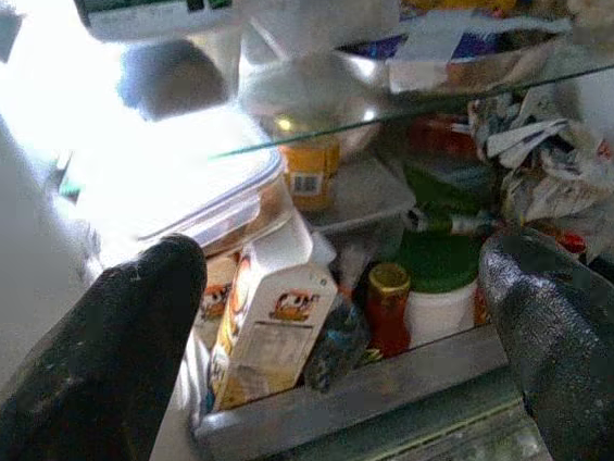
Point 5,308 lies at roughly 18 centimeters from the camera.
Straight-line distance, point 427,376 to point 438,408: 6 centimeters.
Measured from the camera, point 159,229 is 33 centimeters away.
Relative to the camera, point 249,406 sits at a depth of 40 centimeters.
